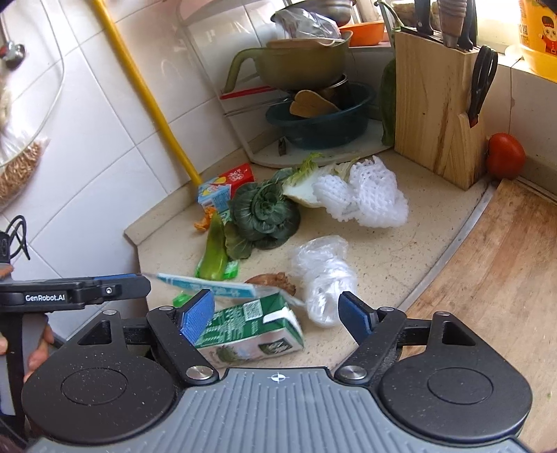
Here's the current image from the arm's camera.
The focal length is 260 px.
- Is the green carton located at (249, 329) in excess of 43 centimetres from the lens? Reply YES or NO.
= NO
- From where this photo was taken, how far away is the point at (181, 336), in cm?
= 7.1
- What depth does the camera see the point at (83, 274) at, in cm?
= 46.4
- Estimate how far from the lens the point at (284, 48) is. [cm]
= 32.8
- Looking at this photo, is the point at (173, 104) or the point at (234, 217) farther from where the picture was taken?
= point at (173, 104)
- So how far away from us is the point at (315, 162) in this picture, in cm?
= 44.6
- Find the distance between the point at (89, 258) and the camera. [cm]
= 46.1
